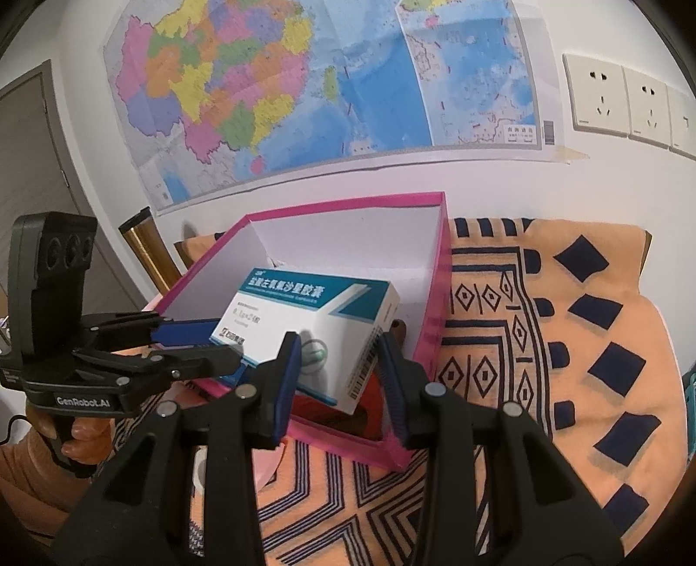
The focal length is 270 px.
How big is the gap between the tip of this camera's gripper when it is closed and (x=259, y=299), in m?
0.07

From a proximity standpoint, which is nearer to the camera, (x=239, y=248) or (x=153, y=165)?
(x=239, y=248)

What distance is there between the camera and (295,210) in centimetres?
34.7

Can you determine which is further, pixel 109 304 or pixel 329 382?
pixel 109 304

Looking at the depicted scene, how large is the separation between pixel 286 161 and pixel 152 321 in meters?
0.30

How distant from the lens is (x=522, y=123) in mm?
204

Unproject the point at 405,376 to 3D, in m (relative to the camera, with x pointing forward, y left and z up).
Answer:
(0.086, -0.024, -0.036)

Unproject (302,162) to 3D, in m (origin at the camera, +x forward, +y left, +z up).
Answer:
(0.367, 0.050, 0.162)

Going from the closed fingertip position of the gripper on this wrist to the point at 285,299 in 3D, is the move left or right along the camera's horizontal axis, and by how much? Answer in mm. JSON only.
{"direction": "left", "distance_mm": 32}

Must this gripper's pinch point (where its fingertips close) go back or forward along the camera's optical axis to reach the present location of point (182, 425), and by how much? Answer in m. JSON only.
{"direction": "back", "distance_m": 0.068}

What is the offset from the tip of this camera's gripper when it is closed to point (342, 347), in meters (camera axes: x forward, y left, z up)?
(-0.007, -0.001, 0.002)

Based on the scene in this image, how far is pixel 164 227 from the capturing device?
70.8cm

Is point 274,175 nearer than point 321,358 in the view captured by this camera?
No

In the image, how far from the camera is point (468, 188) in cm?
28.5

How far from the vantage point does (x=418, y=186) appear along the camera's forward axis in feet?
1.03

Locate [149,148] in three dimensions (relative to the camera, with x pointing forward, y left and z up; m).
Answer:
(0.505, 0.482, 0.320)

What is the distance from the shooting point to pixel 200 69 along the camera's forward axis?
1.034 feet

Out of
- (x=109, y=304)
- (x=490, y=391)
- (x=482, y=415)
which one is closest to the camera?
(x=482, y=415)

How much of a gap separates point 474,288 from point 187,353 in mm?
294

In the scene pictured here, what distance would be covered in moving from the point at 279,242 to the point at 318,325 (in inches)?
11.50

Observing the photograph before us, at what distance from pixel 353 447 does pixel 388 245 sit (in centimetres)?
24.8

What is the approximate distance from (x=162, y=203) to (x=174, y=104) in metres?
0.32

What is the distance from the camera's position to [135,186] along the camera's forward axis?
656mm

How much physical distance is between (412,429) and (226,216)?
0.56m

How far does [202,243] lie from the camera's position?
55.2 cm

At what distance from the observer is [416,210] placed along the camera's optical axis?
0.28 m

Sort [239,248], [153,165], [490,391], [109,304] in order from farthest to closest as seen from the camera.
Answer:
1. [109,304]
2. [153,165]
3. [239,248]
4. [490,391]
